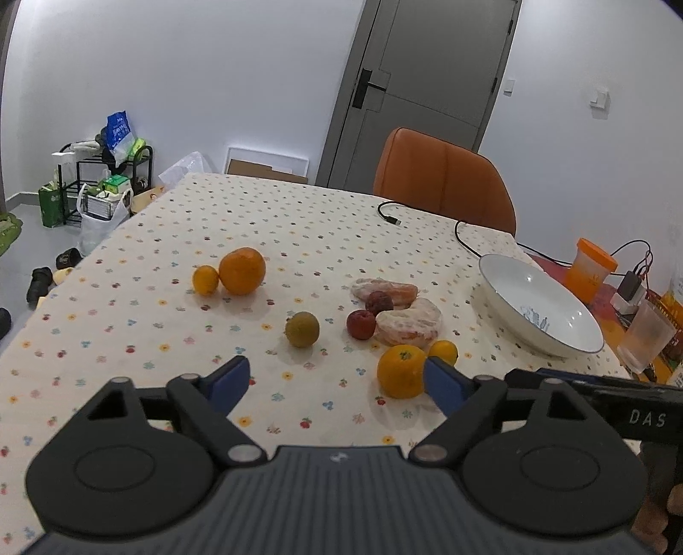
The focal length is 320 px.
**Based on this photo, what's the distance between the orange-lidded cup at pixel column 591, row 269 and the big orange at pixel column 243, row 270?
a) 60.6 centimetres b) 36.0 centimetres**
a

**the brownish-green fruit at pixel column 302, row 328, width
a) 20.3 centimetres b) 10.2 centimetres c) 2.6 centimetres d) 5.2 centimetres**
c

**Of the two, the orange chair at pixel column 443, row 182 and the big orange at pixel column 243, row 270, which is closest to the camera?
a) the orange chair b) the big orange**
b

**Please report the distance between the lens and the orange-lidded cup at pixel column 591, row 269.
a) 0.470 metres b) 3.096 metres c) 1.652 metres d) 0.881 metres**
a

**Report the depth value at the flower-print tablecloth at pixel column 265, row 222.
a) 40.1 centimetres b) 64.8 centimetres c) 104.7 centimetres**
a

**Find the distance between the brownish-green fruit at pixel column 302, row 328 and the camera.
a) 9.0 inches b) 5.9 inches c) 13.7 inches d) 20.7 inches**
a

